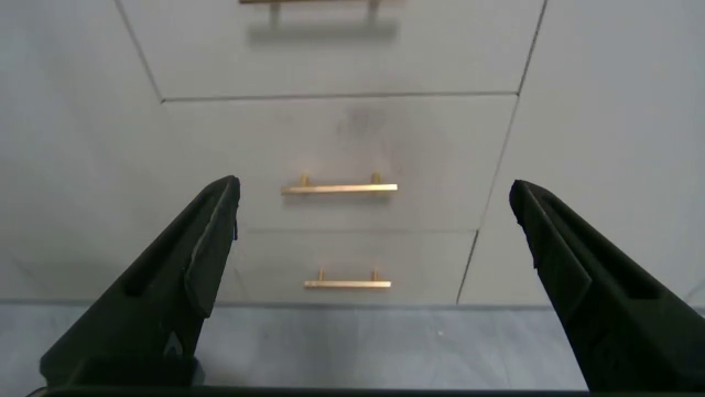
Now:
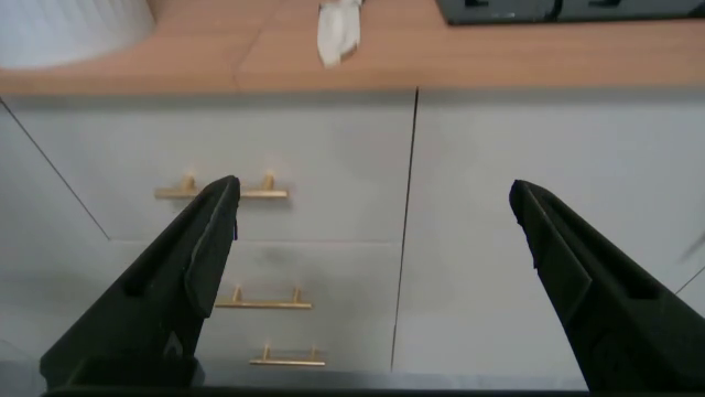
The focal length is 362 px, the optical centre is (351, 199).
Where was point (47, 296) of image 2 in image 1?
[79, 200]
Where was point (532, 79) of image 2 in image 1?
out of view
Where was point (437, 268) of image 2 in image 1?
[538, 151]
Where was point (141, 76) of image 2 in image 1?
out of view
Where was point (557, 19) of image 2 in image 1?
out of view
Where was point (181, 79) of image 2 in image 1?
out of view
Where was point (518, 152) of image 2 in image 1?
out of view
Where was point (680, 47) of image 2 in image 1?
out of view
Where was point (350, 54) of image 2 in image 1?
out of view
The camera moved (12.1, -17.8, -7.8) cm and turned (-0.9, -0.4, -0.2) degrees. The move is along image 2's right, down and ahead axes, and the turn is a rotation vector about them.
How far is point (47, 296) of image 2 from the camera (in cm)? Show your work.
Match in image 1: (79, 200)
Lens distortion: small
Corrected for the turn = (79, 200) rotated by (0.9, 0.4, 0.2) degrees = (83, 193)
Shift in y = 193 - 296 = -103 px
Pixels from centre = 193 - 199 = -6 px
Depth = (focal length * move down - pixels from centre * move ahead) / shift = (362 * (-17.8) - (-6) * (-7.8)) / (-103) = (-6443.6 - 46.8) / (-103) = -6490.4 / (-103) = 63.0 cm
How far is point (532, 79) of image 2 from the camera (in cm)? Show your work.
Match in image 1: out of view, so can't triangulate
Depth by eye: about 32.3 cm
